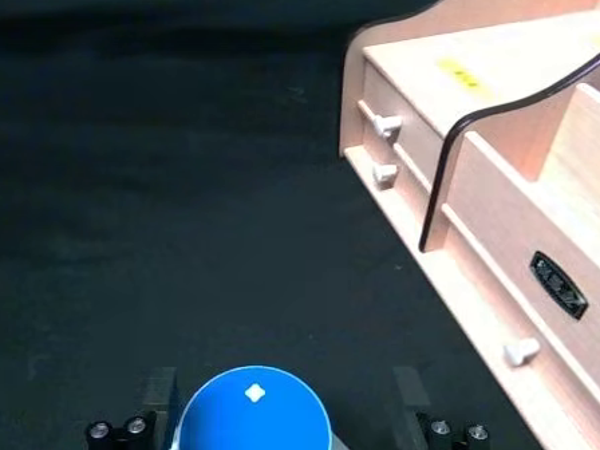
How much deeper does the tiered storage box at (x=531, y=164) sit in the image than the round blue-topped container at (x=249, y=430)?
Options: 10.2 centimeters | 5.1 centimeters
10.2 centimeters
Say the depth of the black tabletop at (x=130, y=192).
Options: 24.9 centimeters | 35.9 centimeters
35.9 centimeters
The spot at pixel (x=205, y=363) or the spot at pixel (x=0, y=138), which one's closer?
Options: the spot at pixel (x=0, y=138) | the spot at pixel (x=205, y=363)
the spot at pixel (x=205, y=363)
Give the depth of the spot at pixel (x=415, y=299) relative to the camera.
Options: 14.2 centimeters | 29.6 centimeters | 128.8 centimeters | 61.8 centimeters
29.6 centimeters
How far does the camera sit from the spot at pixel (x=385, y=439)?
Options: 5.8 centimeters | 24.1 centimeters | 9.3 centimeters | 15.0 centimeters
24.1 centimeters
